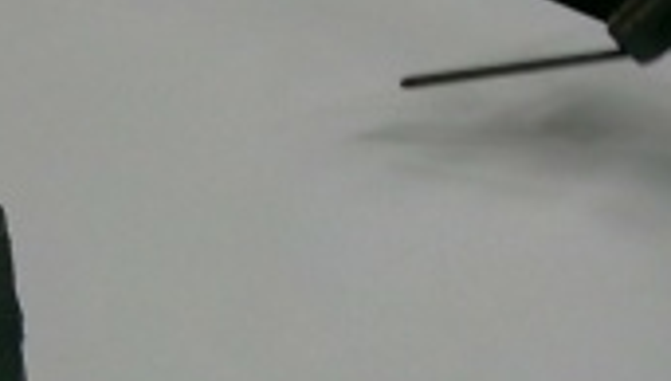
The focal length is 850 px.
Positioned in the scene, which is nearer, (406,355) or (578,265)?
(406,355)

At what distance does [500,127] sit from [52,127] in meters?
0.23

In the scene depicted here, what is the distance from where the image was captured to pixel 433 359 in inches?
11.19

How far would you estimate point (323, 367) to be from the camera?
27.0 centimetres

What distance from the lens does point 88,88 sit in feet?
1.31

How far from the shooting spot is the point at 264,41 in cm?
49.0

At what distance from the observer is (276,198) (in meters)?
0.35

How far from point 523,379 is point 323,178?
0.13 metres

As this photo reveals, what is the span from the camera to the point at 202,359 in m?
0.26

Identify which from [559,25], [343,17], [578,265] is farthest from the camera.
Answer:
[559,25]

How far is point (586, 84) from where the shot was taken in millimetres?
538

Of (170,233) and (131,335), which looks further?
(170,233)

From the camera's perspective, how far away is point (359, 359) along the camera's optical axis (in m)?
0.28

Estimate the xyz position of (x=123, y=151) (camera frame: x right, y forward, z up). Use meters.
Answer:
(-0.088, 0.357, 0.016)

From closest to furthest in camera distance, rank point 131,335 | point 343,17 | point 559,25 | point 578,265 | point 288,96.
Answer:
1. point 131,335
2. point 578,265
3. point 288,96
4. point 343,17
5. point 559,25

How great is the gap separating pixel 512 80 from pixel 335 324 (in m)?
0.28

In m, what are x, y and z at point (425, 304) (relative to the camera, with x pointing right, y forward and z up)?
(0.033, 0.309, -0.041)

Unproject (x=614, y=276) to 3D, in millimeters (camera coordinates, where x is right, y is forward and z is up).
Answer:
(116, 350, -36)

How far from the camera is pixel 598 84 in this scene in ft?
1.78

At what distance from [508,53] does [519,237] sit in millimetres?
225

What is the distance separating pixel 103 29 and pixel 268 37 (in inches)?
3.63

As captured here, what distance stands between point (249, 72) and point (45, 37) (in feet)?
0.34

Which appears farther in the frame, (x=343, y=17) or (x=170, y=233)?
(x=343, y=17)
